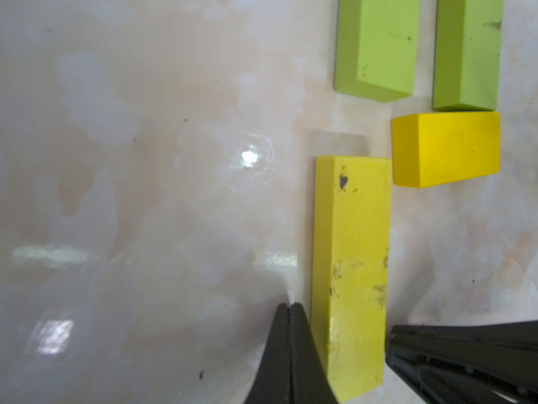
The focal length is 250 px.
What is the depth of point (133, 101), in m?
0.073
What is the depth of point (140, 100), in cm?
7.4
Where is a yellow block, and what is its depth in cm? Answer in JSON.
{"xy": [353, 179], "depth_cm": 9.1}
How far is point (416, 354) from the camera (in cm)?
10.3
